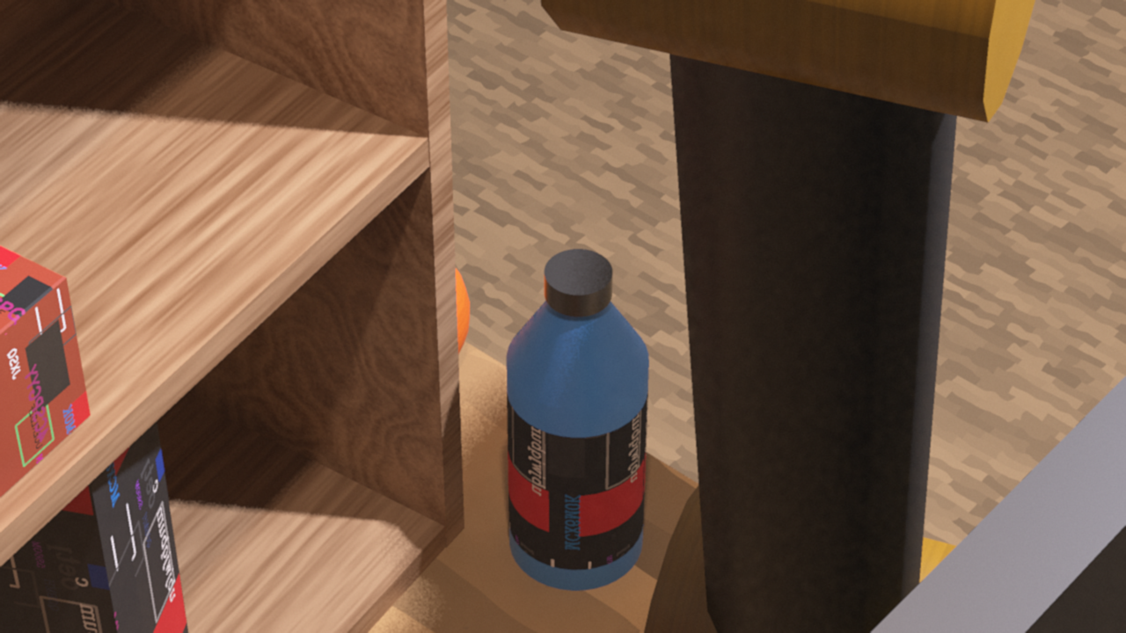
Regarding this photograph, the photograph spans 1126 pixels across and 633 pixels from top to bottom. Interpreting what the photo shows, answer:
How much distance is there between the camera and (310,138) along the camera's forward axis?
3.515ft

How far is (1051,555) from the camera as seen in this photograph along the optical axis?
0.46 metres

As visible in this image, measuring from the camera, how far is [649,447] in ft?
7.15

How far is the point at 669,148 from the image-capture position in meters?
2.46

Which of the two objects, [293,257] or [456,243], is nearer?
[293,257]

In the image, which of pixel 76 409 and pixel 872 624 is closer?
pixel 872 624

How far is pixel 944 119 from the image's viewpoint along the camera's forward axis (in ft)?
2.16

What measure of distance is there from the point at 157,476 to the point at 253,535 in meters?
0.17

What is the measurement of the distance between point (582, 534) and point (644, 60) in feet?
4.62

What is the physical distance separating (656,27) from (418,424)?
0.62 metres

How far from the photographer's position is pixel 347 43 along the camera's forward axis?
41.93 inches

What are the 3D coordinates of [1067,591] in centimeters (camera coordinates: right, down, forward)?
(8.8, 4.8, 45.3)

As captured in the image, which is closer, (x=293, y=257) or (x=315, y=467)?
(x=293, y=257)

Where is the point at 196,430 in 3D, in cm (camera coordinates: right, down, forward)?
(-18.1, 5.6, 128.2)

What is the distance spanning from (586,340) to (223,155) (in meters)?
0.18

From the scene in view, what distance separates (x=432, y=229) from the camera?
110.7 cm

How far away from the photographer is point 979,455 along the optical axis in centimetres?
217.2
